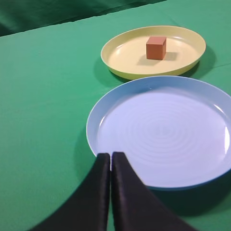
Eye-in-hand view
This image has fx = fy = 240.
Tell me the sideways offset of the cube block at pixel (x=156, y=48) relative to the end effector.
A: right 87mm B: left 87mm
A
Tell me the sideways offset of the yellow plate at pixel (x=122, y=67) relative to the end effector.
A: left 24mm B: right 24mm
B
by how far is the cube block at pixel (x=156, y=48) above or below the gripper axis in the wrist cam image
up 19mm
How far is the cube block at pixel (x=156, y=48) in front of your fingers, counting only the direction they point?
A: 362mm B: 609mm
A
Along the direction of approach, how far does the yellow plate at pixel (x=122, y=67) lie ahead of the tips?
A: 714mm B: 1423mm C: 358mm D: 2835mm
C
